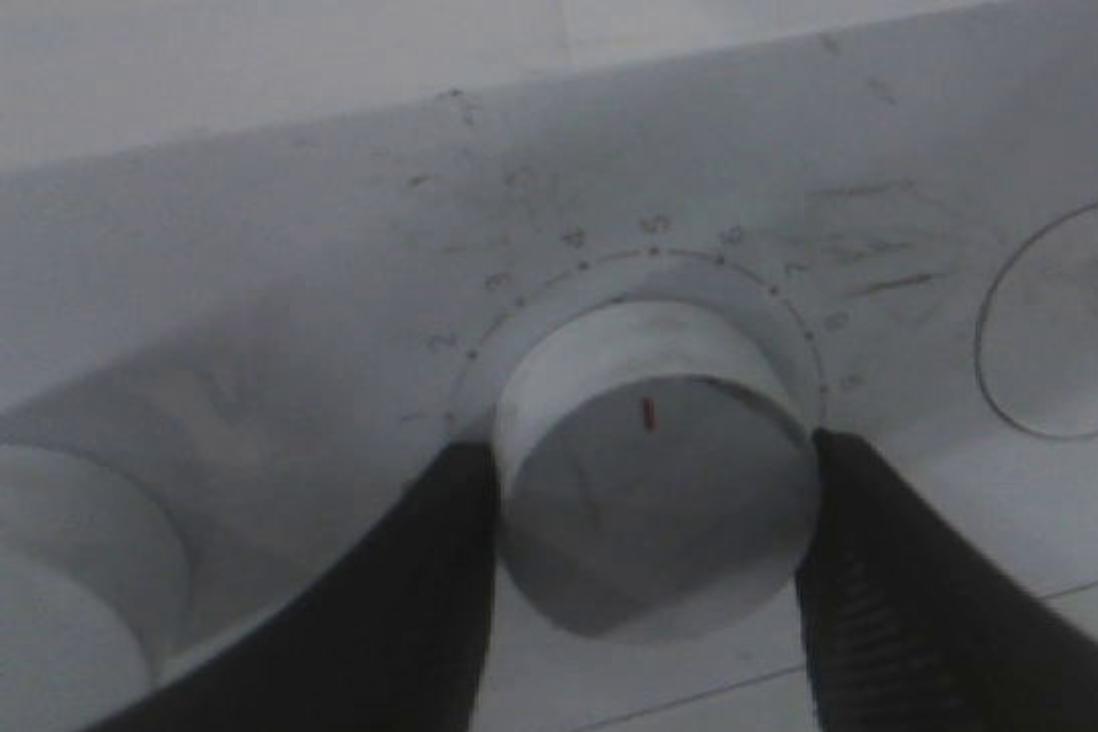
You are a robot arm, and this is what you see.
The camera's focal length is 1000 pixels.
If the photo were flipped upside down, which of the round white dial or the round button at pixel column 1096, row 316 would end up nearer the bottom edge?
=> the round button
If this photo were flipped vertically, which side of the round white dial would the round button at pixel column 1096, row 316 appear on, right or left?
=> right
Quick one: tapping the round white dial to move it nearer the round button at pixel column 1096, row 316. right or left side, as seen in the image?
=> left
